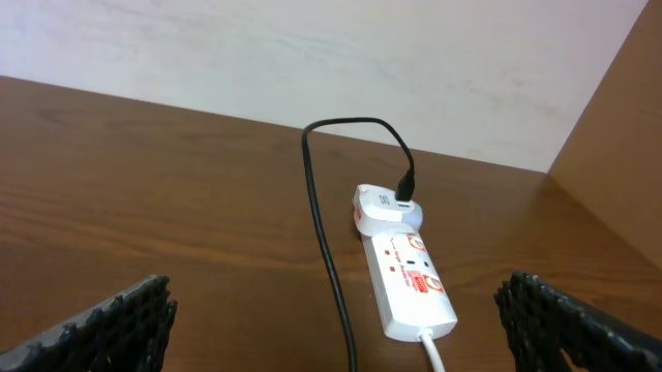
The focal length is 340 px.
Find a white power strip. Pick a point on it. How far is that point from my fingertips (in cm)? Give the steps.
Where the fingertips would meet: pixel (327, 307), depth ≈ 9.5 cm
White power strip: pixel (417, 314), depth ≈ 28.3 cm
Ahead = object depth - fingertip depth = 28.3 - 9.5 = 18.8 cm
Right of the fingertips ≈ 7.6 cm
Down from the fingertips ≈ 7.6 cm
Distance = √(ahead² + right² + down²) = √(18.8² + 7.6² + 7.6²) = 21.7 cm
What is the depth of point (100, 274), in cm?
27.9
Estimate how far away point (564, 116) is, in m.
0.638
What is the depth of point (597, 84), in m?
0.607
